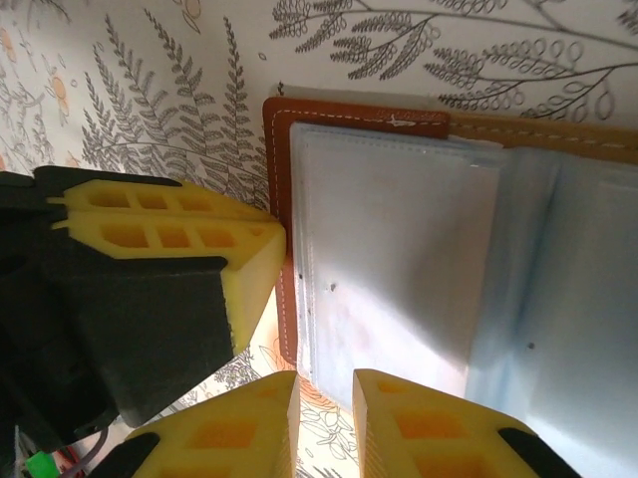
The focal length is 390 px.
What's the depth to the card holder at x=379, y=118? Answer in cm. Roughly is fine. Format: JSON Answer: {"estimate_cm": 10}
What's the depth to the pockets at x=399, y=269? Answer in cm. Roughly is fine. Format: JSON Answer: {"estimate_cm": 11}
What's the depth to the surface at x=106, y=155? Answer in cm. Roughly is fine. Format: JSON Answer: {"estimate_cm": 20}
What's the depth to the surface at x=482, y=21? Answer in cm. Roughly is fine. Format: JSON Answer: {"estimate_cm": 8}
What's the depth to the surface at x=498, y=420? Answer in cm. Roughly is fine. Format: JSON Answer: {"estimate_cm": 6}
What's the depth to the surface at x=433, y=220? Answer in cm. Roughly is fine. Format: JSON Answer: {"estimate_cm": 9}
